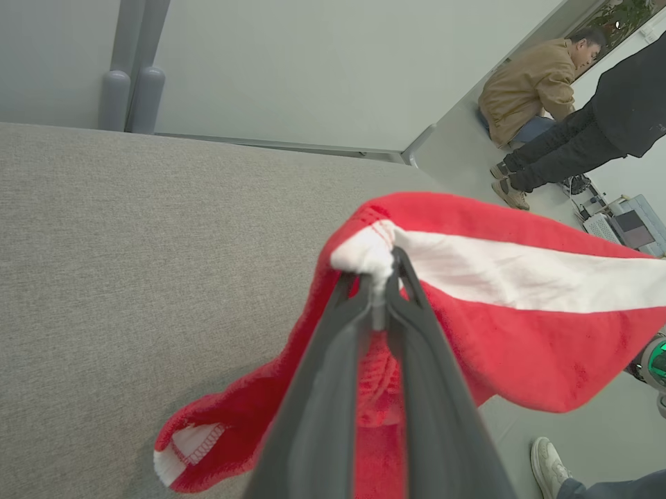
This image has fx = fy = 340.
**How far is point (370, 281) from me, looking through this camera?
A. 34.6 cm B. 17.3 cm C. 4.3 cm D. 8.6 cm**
D. 8.6 cm

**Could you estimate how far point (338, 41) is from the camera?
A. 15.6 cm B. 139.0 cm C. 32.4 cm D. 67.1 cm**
D. 67.1 cm

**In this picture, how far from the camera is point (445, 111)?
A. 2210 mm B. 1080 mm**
B. 1080 mm

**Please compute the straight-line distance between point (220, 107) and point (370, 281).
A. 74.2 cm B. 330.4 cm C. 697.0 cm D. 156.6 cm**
A. 74.2 cm

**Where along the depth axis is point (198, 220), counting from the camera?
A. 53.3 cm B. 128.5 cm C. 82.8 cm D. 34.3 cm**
D. 34.3 cm

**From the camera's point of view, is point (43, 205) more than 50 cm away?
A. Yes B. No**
B. No

